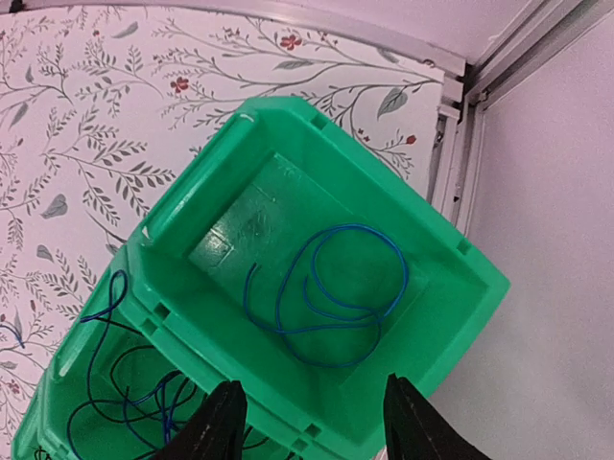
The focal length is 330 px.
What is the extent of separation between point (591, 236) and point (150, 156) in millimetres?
283

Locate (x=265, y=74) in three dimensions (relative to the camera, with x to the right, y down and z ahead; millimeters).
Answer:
(-32, -116, 226)

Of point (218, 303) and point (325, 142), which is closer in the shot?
point (325, 142)

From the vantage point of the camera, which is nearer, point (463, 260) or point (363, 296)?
point (463, 260)

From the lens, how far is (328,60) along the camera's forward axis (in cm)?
22.9

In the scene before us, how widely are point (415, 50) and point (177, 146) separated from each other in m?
0.217

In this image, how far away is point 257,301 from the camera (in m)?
0.212

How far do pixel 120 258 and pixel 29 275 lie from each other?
13.7cm

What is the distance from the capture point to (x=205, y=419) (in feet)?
0.228

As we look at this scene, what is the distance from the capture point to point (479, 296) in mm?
144

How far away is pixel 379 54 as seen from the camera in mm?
231

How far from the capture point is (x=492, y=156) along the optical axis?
0.253 meters

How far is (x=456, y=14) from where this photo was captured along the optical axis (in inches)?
8.12

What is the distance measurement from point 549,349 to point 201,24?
1.094ft

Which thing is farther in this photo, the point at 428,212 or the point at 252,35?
the point at 252,35

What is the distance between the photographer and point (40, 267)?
0.207m

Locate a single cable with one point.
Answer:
[326,292]

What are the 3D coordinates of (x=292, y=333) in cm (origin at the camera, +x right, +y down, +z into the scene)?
(-1.1, 7.0, 21.1)
